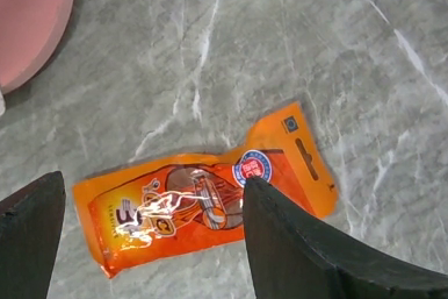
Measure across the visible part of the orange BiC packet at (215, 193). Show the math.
Real size ≈ 17.4 cm
Endpoints: (87, 242), (320, 155)
Apparent size = sqrt((320 - 87)^2 + (242 - 155)^2) = 249 px
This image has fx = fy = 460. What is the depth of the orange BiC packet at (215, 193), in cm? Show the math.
Distance from the camera = focal length * real size / apparent size = 460 * 17.4 / 249 = 32.1 cm
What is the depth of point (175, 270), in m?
0.33
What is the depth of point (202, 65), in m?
0.33
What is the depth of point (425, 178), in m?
0.28
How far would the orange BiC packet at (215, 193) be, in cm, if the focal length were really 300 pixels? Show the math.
Distance from the camera = focal length * real size / apparent size = 300 * 17.4 / 249 = 21.0 cm
